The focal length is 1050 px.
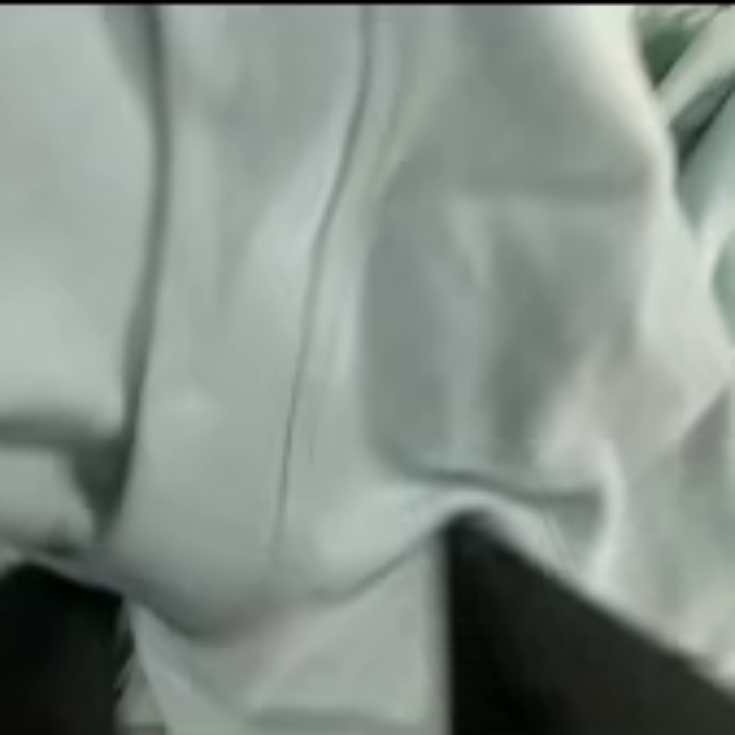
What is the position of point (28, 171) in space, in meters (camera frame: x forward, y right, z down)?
(0.147, -0.048, -0.028)

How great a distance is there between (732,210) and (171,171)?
0.724ft

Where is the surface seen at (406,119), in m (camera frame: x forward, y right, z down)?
(0.204, 0.008, -0.048)

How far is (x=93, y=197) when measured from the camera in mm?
157

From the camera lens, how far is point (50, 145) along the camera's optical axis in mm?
148

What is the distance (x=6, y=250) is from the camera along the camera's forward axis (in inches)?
5.89

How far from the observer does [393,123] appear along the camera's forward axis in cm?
20.2

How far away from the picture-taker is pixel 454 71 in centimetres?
20.8

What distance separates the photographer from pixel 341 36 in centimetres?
18.2

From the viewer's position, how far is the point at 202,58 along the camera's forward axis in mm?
162

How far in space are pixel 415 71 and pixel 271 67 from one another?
0.037 metres

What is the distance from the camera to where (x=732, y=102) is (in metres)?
0.302

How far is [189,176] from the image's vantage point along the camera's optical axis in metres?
0.170

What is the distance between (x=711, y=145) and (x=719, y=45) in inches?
1.19

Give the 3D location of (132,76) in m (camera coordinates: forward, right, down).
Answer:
(0.154, -0.035, -0.043)

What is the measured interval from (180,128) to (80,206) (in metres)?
0.021
